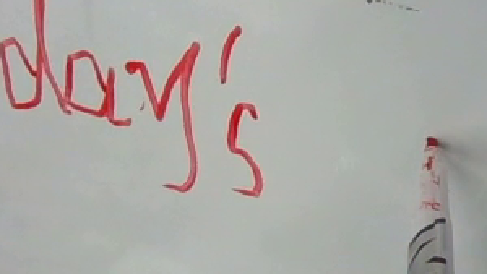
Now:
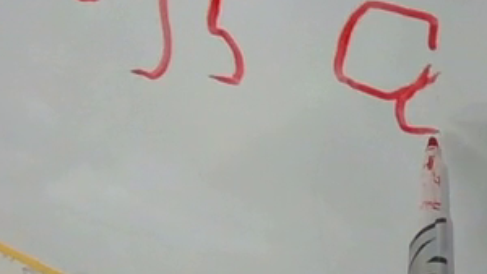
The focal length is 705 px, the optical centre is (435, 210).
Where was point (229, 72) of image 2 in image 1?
[250, 185]
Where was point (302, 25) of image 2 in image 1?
[313, 143]
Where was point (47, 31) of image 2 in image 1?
[88, 153]
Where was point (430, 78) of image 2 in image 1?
hidden
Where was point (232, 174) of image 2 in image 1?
out of view
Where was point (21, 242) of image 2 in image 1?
out of view
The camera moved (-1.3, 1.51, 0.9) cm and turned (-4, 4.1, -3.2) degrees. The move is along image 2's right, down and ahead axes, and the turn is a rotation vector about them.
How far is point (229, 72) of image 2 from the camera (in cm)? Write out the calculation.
Same point in image 1: (250, 185)
Lens distortion: small
Without the rotation = (250, 185) rotated by (4, -4.1, 3.2) degrees = (197, 122)
Disparity in y = 122 - 72 = 50 px
Pixels from centre = 122 - 210 = -88 px
Depth = (focal length * move down - pixels from centre * move ahead) / disparity = (705 * 1.51 - (-88) * 0.9) / 50 = (1064.55 - (-79.2)) / 50 = 1143.75 / 50 = 22.9 cm
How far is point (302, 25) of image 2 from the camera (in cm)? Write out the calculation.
Same point in image 1: (313, 143)
Lens distortion: small
Without the rotation = (313, 143) rotated by (4, -4.1, 3.2) degrees = (264, 83)
Disparity in y = 83 - 25 = 58 px
Pixels from centre = 83 - 210 = -127 px
Depth = (focal length * move down - pixels from centre * move ahead) / disparity = (705 * 1.51 - (-127) * 0.9) / 58 = (1064.55 - (-114.3)) / 58 = 1178.85 / 58 = 20.3 cm
